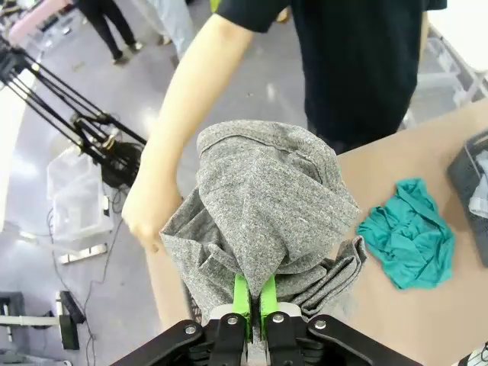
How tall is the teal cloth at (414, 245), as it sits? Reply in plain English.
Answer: It stands 67 mm high.
